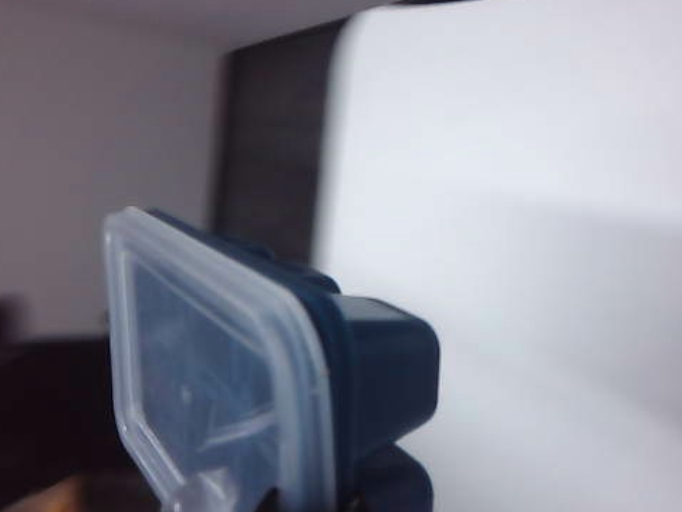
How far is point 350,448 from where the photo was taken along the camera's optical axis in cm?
10.7

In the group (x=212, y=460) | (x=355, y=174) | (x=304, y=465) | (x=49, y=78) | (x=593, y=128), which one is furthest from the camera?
(x=49, y=78)

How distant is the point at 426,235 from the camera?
0.418m

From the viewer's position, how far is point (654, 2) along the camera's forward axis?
267mm

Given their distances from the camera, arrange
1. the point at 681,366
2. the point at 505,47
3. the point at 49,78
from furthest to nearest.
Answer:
1. the point at 49,78
2. the point at 505,47
3. the point at 681,366

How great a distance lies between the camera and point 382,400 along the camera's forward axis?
0.117 meters

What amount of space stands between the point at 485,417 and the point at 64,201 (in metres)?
2.450

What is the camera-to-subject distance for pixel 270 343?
0.361 ft

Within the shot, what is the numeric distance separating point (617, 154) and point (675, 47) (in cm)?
4.8

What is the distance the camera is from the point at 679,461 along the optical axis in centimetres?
24.4

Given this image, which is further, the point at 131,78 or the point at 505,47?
the point at 131,78

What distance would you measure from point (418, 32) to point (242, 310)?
37.5 cm

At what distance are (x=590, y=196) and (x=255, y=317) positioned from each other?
0.739 feet

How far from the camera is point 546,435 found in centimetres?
31.0

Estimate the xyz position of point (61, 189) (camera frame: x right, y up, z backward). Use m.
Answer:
(-1.045, 0.248, -2.490)

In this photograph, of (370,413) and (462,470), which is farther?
(462,470)

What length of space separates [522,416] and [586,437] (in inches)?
1.66

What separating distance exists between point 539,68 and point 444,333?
162 millimetres

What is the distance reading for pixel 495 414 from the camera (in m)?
0.346

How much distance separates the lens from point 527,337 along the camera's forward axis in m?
0.326

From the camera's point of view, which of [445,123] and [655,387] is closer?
[655,387]

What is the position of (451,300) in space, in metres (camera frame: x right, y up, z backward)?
(0.067, -0.027, -0.388)

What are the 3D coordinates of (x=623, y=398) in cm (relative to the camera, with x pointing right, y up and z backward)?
(12.0, -6.1, -27.0)
